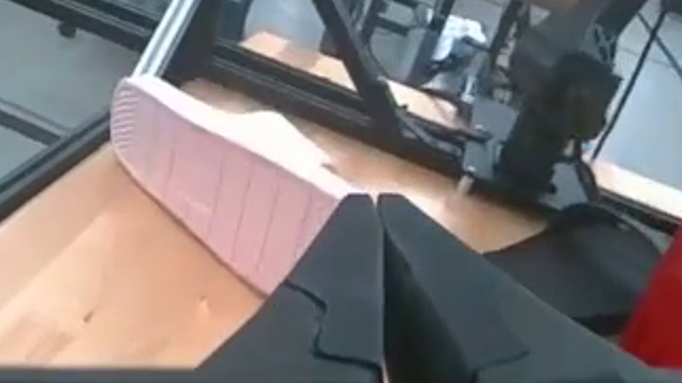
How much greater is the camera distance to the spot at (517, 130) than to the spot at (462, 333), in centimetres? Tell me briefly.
Approximately 61.0 centimeters.
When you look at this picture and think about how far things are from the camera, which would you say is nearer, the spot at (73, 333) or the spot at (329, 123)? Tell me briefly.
That would be the spot at (73, 333).
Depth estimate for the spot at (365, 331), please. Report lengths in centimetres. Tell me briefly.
Around 6.6 centimeters.
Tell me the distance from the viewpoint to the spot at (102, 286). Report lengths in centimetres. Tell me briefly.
Estimated at 43.3 centimeters.
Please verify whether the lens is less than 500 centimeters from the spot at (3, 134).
Yes
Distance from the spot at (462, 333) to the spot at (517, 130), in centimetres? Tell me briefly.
Approximately 63.5 centimeters.
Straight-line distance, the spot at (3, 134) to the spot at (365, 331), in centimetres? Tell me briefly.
Straight line: 220.3 centimeters.
